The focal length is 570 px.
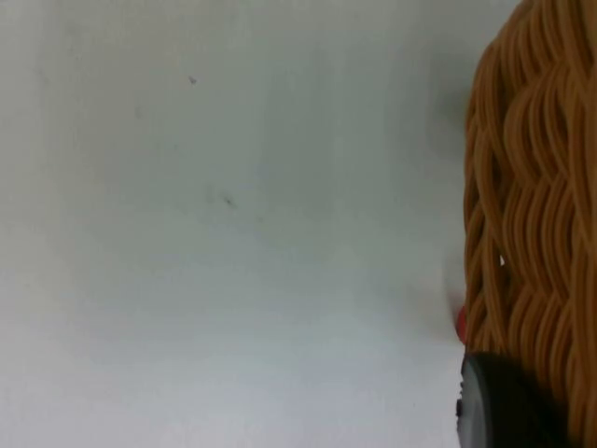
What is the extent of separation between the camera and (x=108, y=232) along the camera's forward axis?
26.2 cm

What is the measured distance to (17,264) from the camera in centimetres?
24.6

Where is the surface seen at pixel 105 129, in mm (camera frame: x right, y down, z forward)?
(-89, -48, 262)

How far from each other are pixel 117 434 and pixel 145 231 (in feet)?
0.306

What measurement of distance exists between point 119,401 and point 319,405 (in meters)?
0.103

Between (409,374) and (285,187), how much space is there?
0.131m

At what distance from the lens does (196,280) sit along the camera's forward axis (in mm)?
279

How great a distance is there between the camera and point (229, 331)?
286 millimetres

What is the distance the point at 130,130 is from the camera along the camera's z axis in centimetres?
26.7

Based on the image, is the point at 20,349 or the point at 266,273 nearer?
the point at 20,349

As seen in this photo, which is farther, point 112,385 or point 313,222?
point 313,222

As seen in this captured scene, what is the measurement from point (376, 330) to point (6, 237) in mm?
192

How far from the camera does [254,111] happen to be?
0.963 ft

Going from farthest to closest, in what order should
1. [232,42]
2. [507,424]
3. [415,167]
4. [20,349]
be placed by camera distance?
[415,167]
[232,42]
[20,349]
[507,424]

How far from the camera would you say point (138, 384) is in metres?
0.266

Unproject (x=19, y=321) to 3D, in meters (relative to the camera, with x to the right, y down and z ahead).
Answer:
(-0.121, 0.037, 0.246)

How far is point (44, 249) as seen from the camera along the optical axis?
25.1cm

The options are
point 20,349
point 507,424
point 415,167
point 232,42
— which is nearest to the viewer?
point 507,424

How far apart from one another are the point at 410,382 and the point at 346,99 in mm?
166

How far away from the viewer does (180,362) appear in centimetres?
27.5

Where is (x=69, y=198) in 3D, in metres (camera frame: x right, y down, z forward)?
(-0.103, -0.016, 0.256)

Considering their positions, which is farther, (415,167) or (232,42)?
(415,167)

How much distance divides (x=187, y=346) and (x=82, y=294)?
5.5 cm
